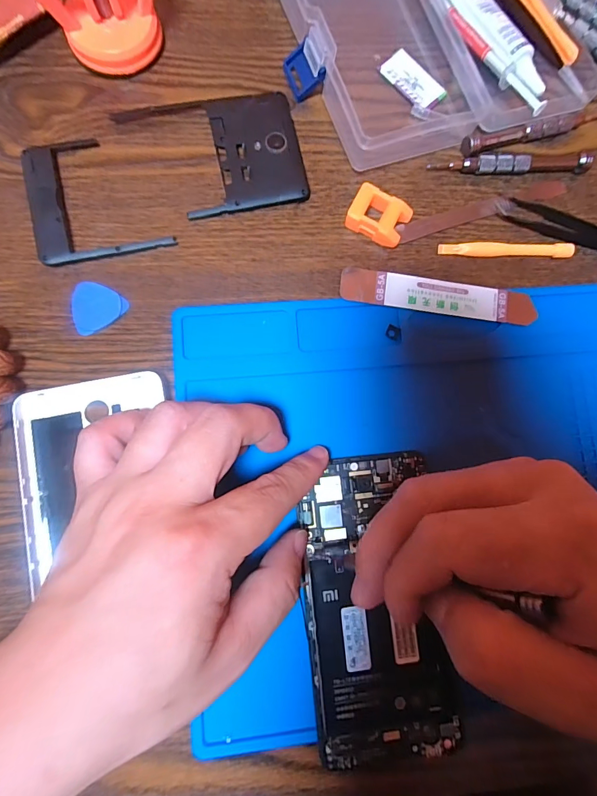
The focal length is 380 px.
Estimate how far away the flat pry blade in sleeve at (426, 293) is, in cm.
22.7
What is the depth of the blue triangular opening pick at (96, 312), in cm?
21.4
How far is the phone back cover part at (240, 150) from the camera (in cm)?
23.0
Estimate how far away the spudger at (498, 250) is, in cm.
23.6
